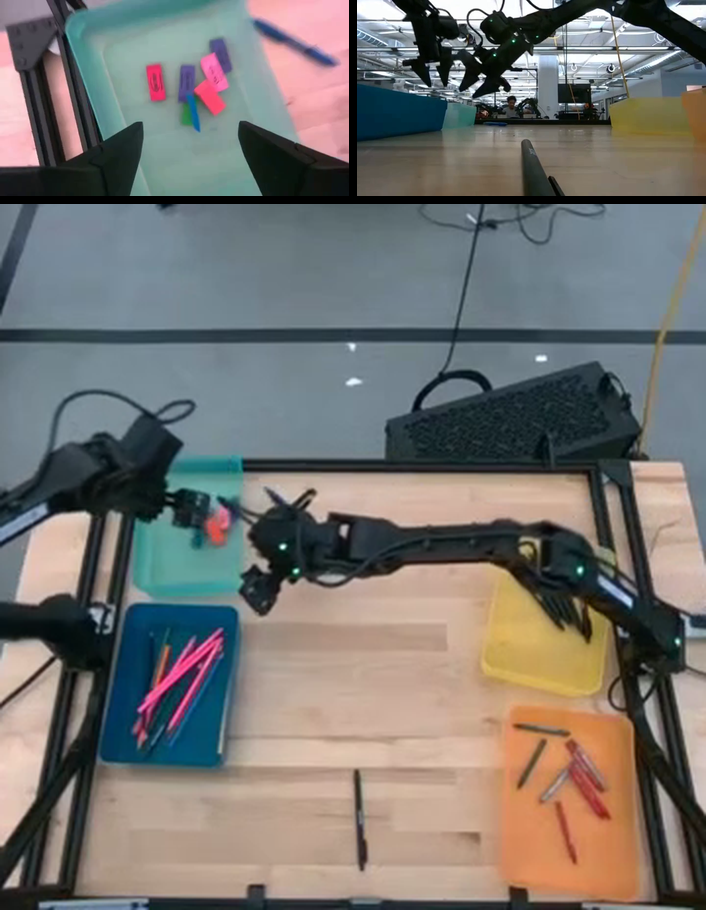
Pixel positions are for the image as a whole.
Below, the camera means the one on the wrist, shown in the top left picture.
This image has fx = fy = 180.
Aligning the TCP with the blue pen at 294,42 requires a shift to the right.
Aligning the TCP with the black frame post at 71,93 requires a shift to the left.
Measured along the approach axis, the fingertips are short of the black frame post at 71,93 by 11.6 cm.
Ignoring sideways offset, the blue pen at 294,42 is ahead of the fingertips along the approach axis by 16.7 cm.
